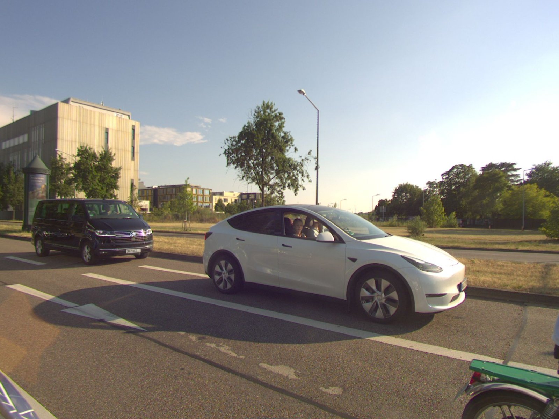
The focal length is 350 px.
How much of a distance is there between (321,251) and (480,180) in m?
83.8

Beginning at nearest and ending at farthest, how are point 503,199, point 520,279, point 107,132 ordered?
point 520,279
point 503,199
point 107,132

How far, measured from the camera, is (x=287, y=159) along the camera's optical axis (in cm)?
2861

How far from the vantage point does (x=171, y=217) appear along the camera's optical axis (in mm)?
79283

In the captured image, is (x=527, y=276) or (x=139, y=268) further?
(x=139, y=268)

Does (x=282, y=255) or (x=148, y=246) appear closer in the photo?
(x=282, y=255)

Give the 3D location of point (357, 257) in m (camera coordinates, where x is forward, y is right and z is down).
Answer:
(4.79, 1.06, 0.64)

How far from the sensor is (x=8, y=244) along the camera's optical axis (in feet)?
57.1

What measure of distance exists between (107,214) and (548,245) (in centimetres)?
2311

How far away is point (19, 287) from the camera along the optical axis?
6925mm

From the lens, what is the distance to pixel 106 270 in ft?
29.9

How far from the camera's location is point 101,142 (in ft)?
251

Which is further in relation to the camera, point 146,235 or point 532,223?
point 532,223

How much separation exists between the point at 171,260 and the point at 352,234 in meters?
7.58

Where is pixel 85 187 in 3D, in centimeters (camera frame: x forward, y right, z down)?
(4410, -2484, -272)

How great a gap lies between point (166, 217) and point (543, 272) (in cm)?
7722

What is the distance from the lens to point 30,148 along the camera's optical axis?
7782 cm

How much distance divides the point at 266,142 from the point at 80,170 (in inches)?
1243

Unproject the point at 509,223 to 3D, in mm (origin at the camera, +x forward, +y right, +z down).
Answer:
(72079, 47086, 2904)

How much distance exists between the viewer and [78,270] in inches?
363

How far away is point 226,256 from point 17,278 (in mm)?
5478

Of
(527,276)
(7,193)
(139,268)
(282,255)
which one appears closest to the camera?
(282,255)

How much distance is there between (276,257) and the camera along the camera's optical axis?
5613 mm
